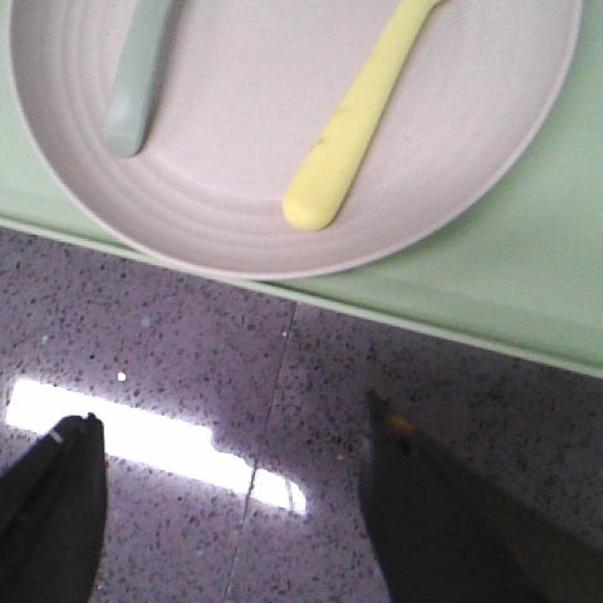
- What's the spacing between the jaw tips and the slim pale-yellow plastic fork, in centimetres? Number only.
= 16.0
- Moving forward 28 centimetres along where it's aimed, does the hand stay short of the light-green tray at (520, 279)?
= No
- Sideways distance, fingertips to the light-green tray, in centimetres? Number only. Count right as positive.
= +11.5
